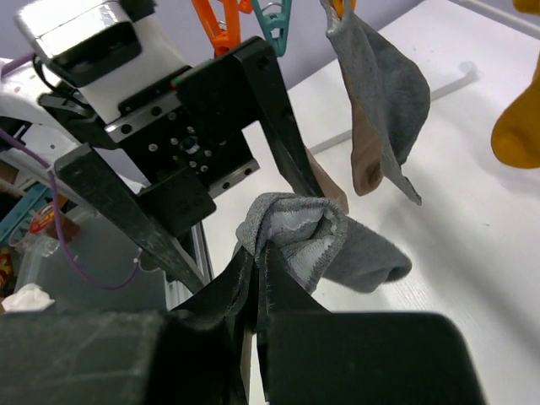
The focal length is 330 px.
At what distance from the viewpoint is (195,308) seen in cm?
7.7

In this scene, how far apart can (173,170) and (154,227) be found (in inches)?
1.79

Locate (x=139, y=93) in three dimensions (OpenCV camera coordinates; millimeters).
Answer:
(-75, -64, 189)

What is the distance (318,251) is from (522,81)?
0.588 meters

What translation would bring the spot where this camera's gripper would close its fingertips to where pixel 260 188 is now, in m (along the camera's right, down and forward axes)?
(-0.018, -0.052, 0.524)

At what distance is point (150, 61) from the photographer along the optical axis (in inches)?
7.09

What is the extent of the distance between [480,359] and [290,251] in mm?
360

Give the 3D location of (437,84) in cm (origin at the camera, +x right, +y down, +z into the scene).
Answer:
(29.6, -21.5, 59.0)

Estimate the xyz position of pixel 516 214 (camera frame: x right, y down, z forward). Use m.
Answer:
(0.320, 0.013, 0.431)

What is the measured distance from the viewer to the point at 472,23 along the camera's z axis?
64.1 centimetres

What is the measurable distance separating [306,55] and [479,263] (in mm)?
594

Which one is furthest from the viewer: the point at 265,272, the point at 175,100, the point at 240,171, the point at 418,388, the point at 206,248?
the point at 206,248

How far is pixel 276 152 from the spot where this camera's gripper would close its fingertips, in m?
0.092

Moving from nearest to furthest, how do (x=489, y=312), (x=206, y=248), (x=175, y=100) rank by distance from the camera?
(x=175, y=100) < (x=489, y=312) < (x=206, y=248)

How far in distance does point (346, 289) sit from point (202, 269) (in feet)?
0.911

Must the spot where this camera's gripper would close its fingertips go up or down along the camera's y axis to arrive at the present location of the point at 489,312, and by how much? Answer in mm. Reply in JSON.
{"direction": "down", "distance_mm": 108}

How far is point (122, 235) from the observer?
0.802 metres

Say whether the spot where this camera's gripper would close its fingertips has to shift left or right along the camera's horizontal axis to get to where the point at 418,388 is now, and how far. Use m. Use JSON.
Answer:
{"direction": "right", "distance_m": 0.018}

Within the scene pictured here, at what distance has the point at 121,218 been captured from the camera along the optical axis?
0.606 ft

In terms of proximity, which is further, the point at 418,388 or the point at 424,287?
the point at 424,287

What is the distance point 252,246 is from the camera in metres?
0.126

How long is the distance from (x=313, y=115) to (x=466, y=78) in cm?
28.6

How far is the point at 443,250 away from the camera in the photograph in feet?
1.477

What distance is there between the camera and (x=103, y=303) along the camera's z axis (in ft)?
2.339

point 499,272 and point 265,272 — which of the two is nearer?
point 265,272

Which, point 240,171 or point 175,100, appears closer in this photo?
point 175,100

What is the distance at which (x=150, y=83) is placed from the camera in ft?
0.616
